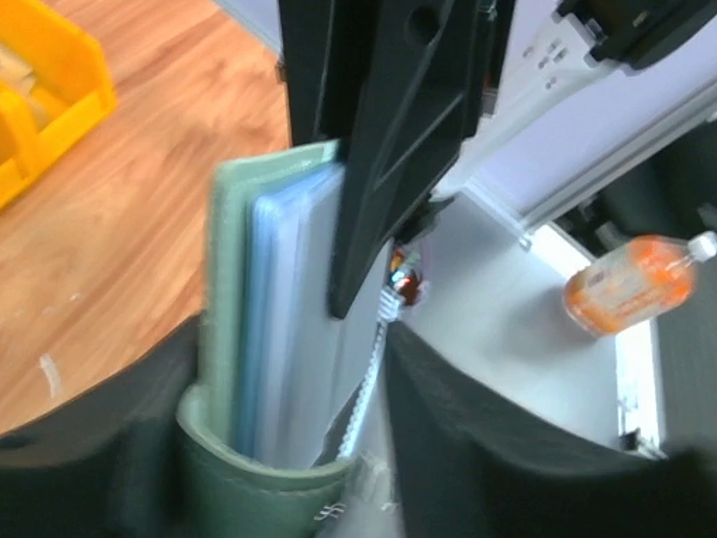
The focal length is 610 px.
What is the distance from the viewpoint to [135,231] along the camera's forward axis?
557mm

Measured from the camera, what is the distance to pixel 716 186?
8.039 feet

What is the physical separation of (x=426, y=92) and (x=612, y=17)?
37.7 centimetres

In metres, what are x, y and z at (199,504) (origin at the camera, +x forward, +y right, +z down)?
(0.115, -0.031, 0.045)

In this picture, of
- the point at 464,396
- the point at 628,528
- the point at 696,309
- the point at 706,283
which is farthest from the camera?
the point at 706,283

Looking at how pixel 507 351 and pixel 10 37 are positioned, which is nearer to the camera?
pixel 10 37

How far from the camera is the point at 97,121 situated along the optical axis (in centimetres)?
56.0

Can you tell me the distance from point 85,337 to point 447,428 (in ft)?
1.510

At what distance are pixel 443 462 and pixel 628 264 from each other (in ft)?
2.856

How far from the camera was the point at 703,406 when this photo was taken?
2996mm

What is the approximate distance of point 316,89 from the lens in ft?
0.523

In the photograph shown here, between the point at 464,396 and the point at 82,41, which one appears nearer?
the point at 464,396

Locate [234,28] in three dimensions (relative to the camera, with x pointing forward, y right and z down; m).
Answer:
(0.805, -0.170, -0.327)

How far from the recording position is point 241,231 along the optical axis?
0.378ft

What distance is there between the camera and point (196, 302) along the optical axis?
561mm

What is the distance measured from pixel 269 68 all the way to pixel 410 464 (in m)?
0.773

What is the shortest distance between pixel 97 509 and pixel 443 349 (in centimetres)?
69.0

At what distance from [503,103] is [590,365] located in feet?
1.679

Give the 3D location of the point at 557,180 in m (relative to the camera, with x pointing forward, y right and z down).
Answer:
(0.945, 0.297, -0.134)

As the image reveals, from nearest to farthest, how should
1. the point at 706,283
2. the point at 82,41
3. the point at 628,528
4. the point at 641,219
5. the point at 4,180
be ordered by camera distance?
the point at 628,528 < the point at 4,180 < the point at 82,41 < the point at 641,219 < the point at 706,283

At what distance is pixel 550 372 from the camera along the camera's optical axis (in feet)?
2.781

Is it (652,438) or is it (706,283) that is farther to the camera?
(706,283)

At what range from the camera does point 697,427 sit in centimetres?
286.8
